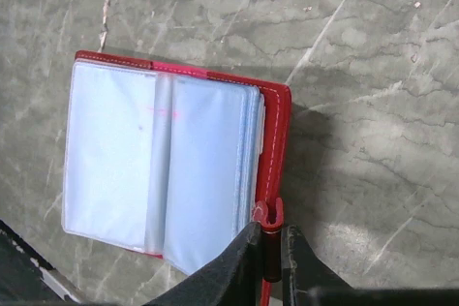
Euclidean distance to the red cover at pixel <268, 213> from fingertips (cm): 2.4
